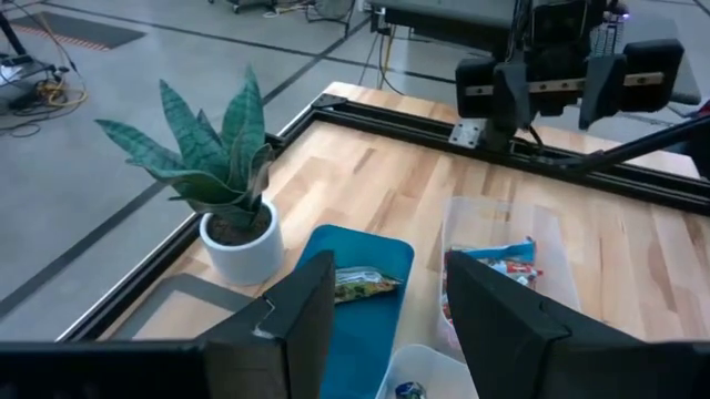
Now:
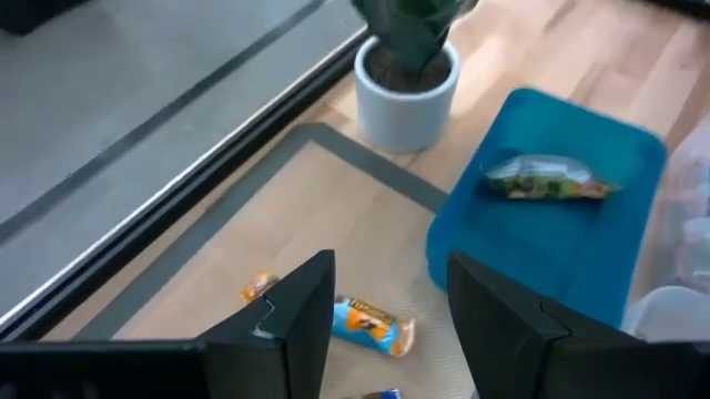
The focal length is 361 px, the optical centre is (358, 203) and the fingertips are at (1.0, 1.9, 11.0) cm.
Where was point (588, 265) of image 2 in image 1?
[387, 342]
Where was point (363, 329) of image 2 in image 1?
out of view
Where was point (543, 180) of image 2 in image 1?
[350, 286]
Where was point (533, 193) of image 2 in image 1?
[347, 297]
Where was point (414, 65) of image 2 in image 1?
[243, 223]
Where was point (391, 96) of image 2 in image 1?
[229, 249]
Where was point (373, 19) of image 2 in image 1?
[198, 208]
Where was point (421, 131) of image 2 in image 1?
[260, 266]
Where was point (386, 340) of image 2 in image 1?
out of view
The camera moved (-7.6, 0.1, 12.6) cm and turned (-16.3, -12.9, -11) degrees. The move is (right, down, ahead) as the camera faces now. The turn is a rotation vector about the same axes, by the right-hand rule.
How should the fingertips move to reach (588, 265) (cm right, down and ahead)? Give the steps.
Same point in image 1: (387, 342)
Lens distortion: small
With the camera's turn undone = (387, 342) rotated by (16.3, 12.9, 11) degrees = (450, 247)
Parallax in x = 450 - 588 = -138 px
Pixels from centre = 450 - 358 = 92 px
Depth = (focal length * move right - pixels from centre * move ahead) / parallax = (361 * (-7.6) - 92 * 12.6) / (-138) = (-2743.6 - 1159.2) / (-138) = -3902.8 / (-138) = 28.3 cm
Right of the camera ~ 18.3 cm
Down from the camera ~ 5.0 cm
Offset = (right, down, depth) - fingertips = (18.3, 5.0, 28.3) - (1.0, 1.9, 11.0) = (17.3, 3.1, 17.3) cm
If I closed now, would that point be between the fingertips? no
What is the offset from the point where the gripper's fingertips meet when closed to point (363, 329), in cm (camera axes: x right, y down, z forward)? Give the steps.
Same point in image 1: out of view, so can't triangulate
Depth by eye ~ 25.9 cm
Right of the camera = (x - centre x) * depth / focal length = (363 - 358) * 25.9 / 361 = 0.4 cm
Down from the camera = (y - centre y) * depth / focal length = (329 - 203) * 25.9 / 361 = 9.0 cm
Offset = (right, down, depth) - fingertips = (0.4, 9.0, 25.9) - (1.0, 1.9, 11.0) = (-0.6, 7.1, 14.9) cm
If I closed now, would that point be between the fingertips? no
